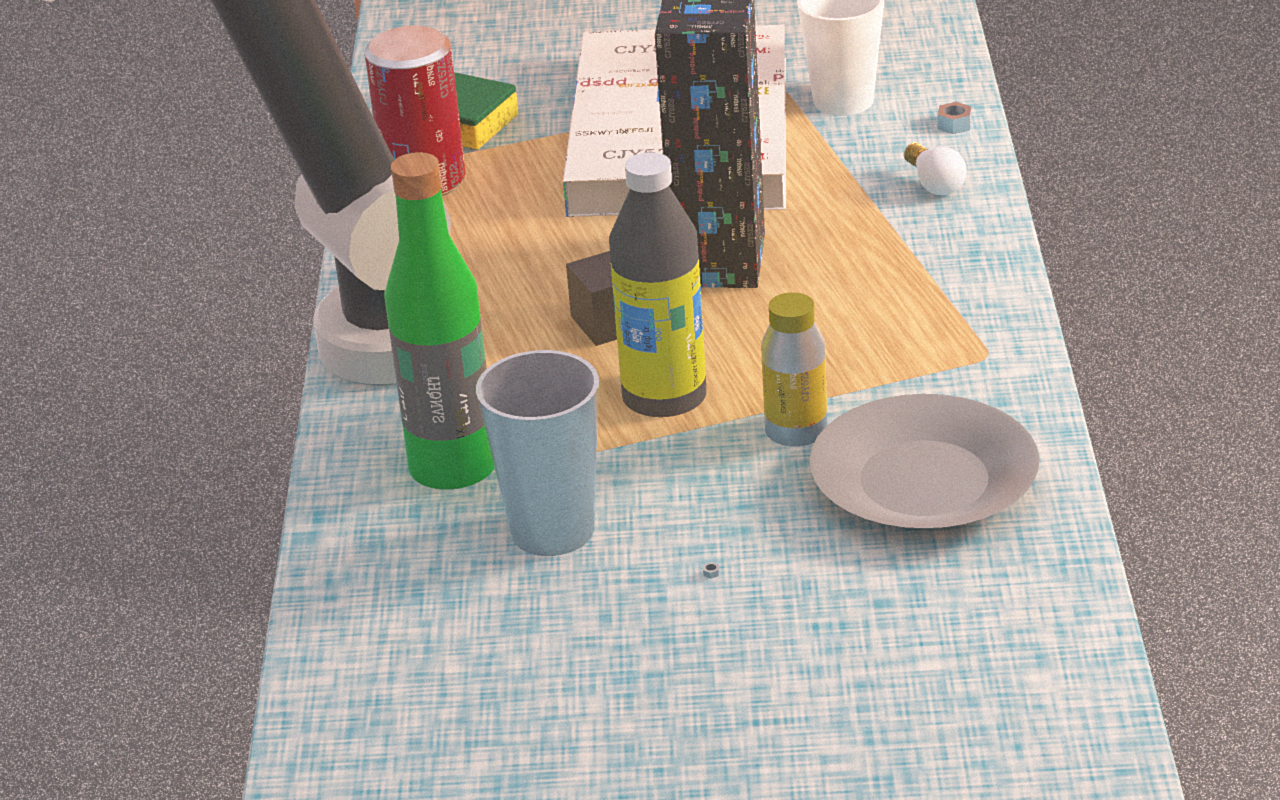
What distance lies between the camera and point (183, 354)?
3409 mm

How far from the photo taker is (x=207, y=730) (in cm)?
282.2

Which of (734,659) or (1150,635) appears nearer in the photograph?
(734,659)

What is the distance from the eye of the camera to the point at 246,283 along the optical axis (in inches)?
139.29

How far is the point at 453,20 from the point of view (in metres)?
2.397

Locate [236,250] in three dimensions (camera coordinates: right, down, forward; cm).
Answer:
(-52.9, -19.6, 360.8)

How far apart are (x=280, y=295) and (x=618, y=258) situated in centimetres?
174.6

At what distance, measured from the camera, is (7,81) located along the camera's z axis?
404.9cm

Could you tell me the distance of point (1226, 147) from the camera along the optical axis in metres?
3.661

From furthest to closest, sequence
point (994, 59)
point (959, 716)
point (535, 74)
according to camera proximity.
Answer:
point (994, 59) → point (535, 74) → point (959, 716)

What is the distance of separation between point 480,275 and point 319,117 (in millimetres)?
266

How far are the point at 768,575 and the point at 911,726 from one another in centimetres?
16.8

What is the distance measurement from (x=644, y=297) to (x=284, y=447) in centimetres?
147.1

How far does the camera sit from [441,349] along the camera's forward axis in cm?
176.4

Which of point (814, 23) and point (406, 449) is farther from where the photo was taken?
point (814, 23)

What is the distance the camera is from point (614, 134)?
2144 millimetres

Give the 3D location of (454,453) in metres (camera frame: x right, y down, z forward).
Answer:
(-0.122, 0.035, 1.811)
